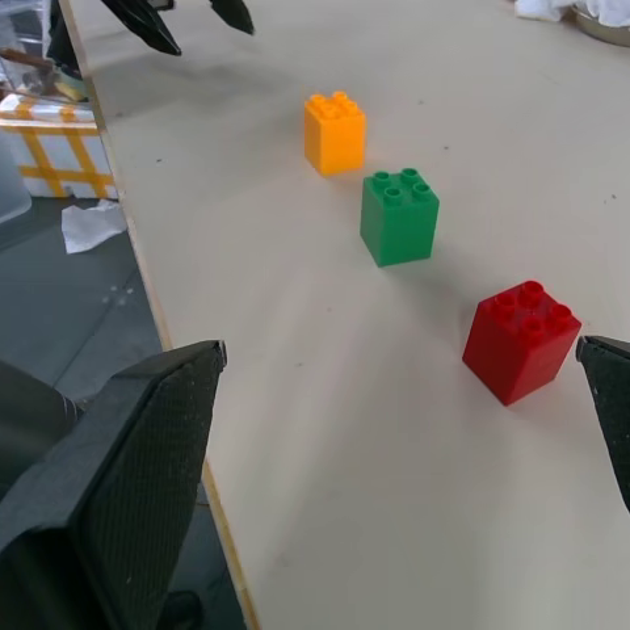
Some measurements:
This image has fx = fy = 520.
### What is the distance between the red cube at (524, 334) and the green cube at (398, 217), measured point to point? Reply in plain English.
Best guess: 9.6 cm.

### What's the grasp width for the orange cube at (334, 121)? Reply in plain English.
3.9 cm or so.

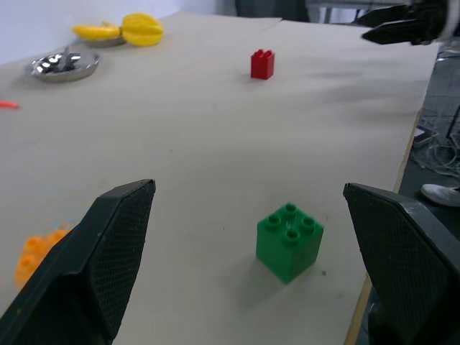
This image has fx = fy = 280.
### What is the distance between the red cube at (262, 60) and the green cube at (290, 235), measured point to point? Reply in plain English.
Best guess: 35.4 cm.

